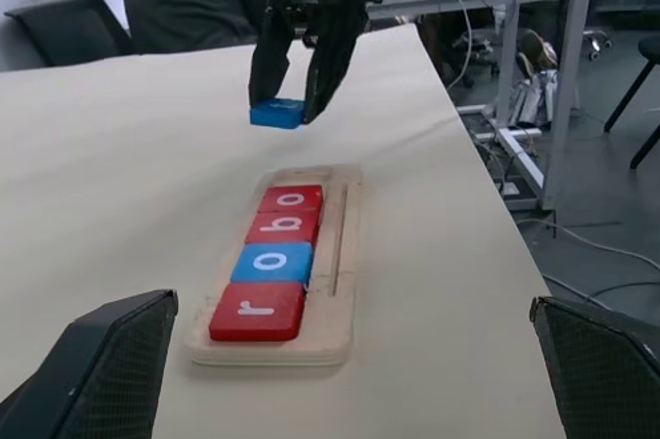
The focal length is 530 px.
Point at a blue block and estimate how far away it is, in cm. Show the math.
Pixel: (280, 112)
Endpoints: (249, 113), (302, 113)
Size in pixels = 302 - 249 = 53 px
Physical size ≈ 3.5 cm
Distance = focal length * physical size / size in pixels = 530 * 3.5 / 53 = 35.0 cm
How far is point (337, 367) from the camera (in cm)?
19.0
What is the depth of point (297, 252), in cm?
22.2
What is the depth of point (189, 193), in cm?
32.8
